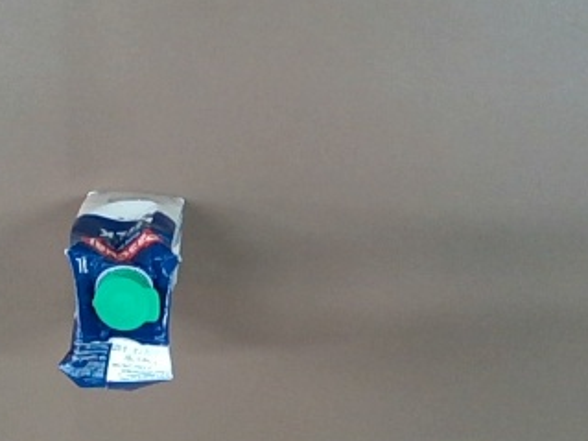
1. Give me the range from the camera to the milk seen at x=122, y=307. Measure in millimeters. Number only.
364
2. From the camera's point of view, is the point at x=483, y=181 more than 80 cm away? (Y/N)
N
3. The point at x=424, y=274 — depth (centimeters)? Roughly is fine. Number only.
59
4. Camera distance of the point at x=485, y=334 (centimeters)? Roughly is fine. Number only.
61
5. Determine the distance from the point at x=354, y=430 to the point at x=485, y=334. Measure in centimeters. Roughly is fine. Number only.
14
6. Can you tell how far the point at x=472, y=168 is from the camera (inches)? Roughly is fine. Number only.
23
